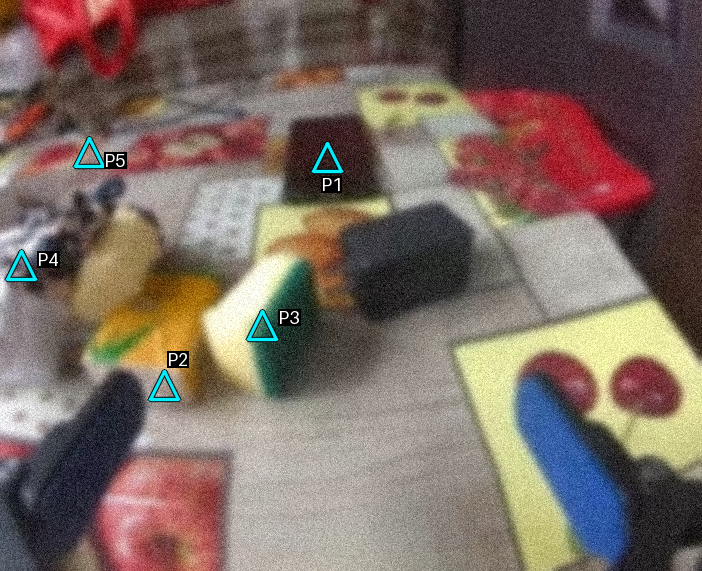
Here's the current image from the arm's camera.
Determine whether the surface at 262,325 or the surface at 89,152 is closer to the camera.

The surface at 262,325.

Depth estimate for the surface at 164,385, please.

Approximately 177 mm.

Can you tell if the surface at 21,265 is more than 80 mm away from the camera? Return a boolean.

True

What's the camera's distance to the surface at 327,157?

Approximately 369 mm.

